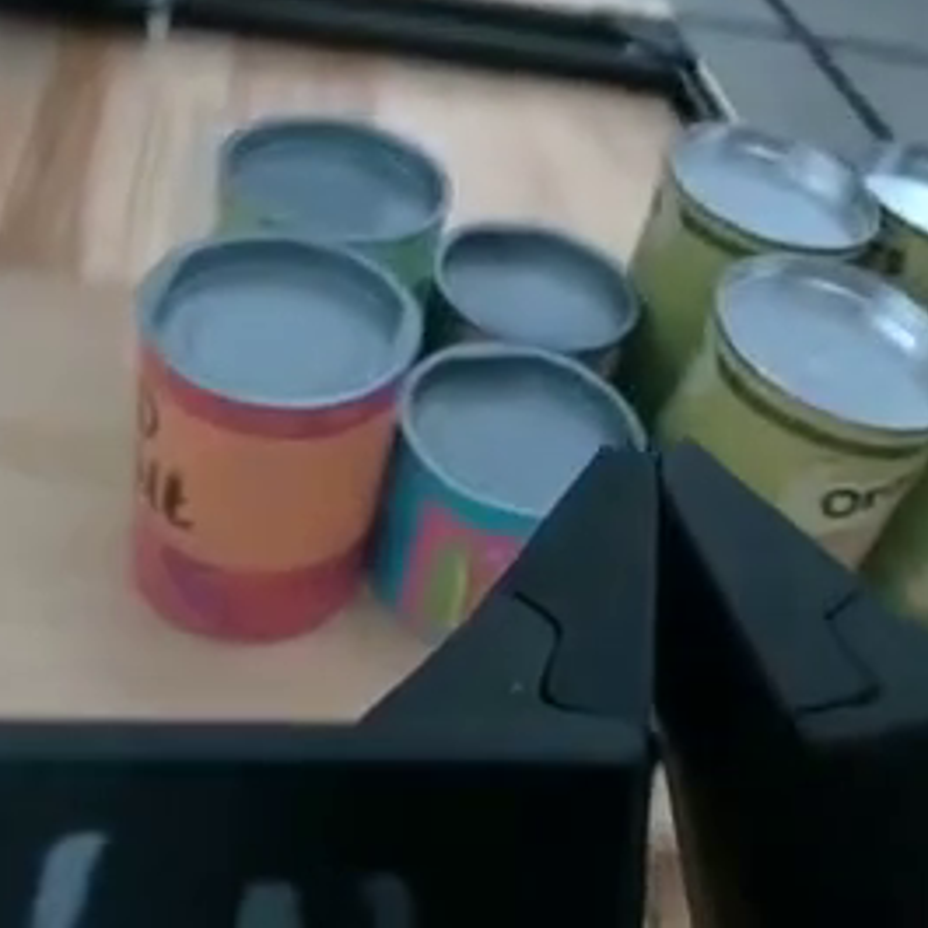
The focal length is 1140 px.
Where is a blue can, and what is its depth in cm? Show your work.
Location: (509, 418)
Endpoints: (373, 560), (575, 361)
Apparent span = sqrt((575 - 373)**2 + (560 - 361)**2) = 284 px
Actual span ~ 7.8 cm
Depth = focal length * actual span / apparent span = 1140 * 7.8 / 284 = 31.3 cm
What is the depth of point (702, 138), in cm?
35.9
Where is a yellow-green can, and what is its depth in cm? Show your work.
Location: (821, 397)
Endpoints: (713, 323), (927, 463)
Apparent span = sqrt((927 - 713)**2 + (463 - 323)**2) = 256 px
Actual span ~ 6.5 cm
Depth = focal length * actual span / apparent span = 1140 * 6.5 / 256 = 28.9 cm
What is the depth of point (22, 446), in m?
0.32
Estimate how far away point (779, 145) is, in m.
0.37
